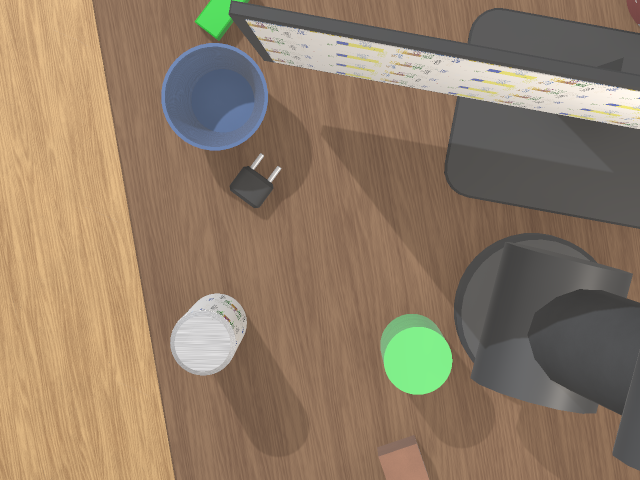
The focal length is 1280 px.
Tell me the distance from the viewpoint to the cup at pixel (214,96).
A. 249 millimetres
B. 534 millimetres
C. 1147 millimetres
D. 116 millimetres
C

Compute the depth of the can at pixel (208,334) in camera coordinates.
A. 1030 millimetres
B. 2079 millimetres
C. 511 millimetres
A

What's the distance to the charger at pixel (253,184) from the camera position?
A. 1133 millimetres
B. 2058 millimetres
C. 624 millimetres
D. 343 millimetres
A

whats closer to the camera the point at (536,105) or the point at (362,115)
A. the point at (536,105)
B. the point at (362,115)
A

Identify the one closer to the camera: the point at (145,326) or the cylinder at pixel (415,354).
A. the point at (145,326)
B. the cylinder at pixel (415,354)
B

Check: the point at (167,260) nearer than 500 millimetres to camera?
A. Yes
B. No
B

Q: distance between the cylinder at pixel (415,354) and the point at (167,260)?
A. 105 millimetres
B. 161 millimetres
C. 247 millimetres
C

